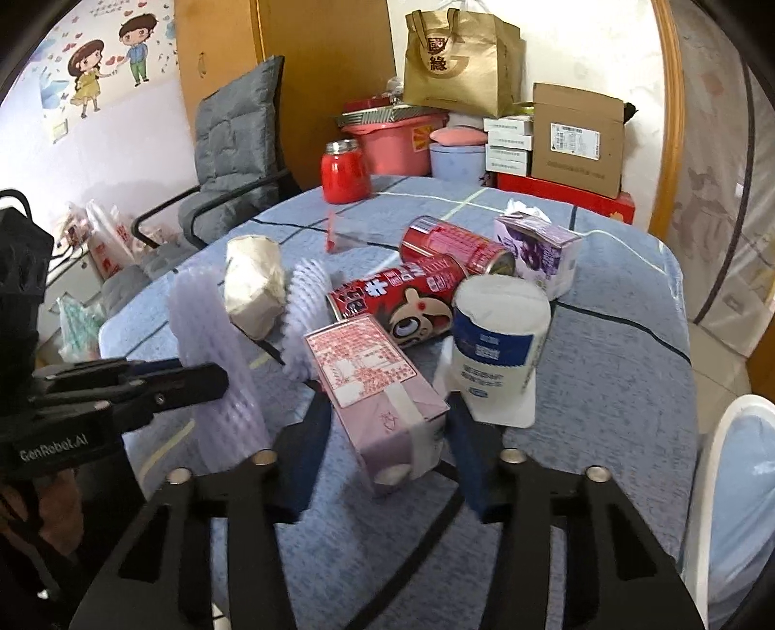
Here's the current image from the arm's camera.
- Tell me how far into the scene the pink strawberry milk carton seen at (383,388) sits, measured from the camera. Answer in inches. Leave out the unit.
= 4.4
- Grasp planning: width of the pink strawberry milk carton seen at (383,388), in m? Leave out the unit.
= 0.035
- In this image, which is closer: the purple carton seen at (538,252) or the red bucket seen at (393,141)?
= purple carton
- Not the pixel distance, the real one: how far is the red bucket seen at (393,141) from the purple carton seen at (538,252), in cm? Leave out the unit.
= 71.0
